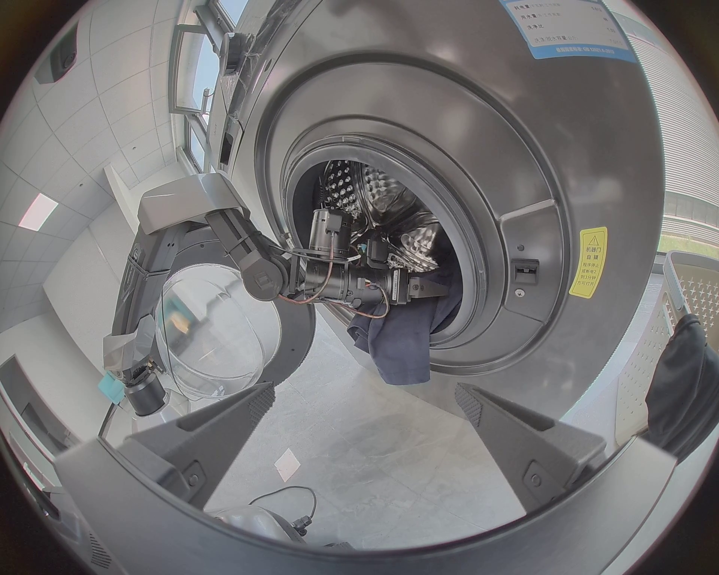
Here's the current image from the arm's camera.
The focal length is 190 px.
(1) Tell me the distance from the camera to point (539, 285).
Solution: 11.7 cm.
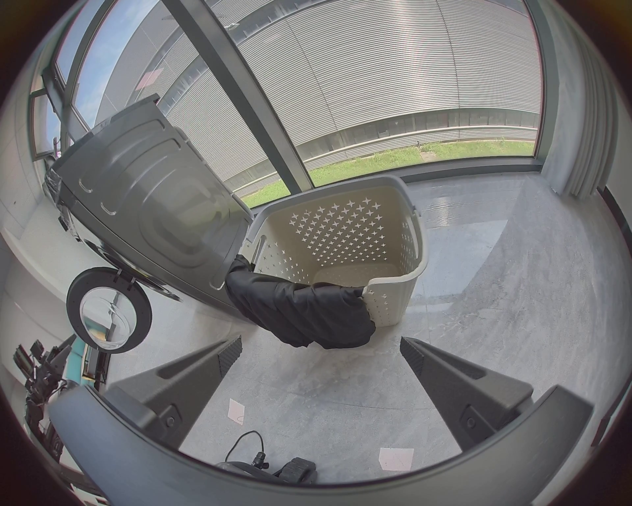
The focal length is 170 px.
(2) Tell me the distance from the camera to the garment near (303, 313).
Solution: 29.5 cm.
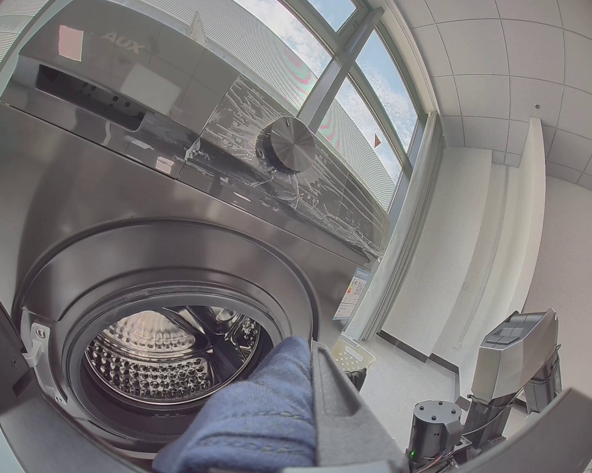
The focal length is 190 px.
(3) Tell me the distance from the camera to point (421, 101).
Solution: 178.1 cm.
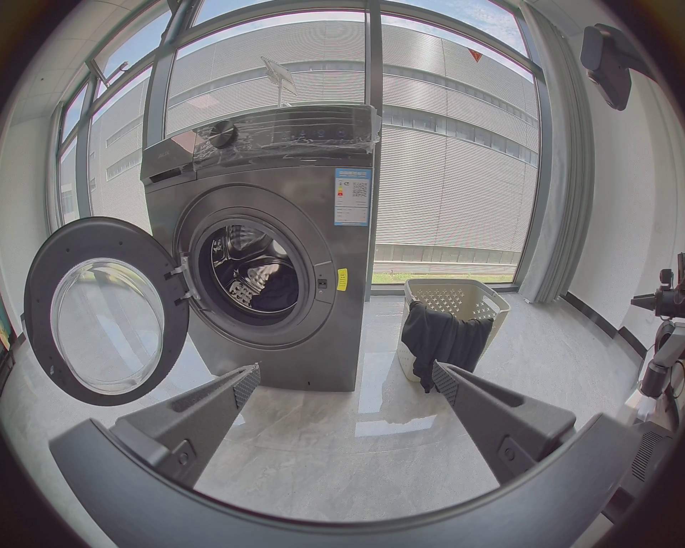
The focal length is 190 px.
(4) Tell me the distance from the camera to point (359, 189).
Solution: 33.1 cm.
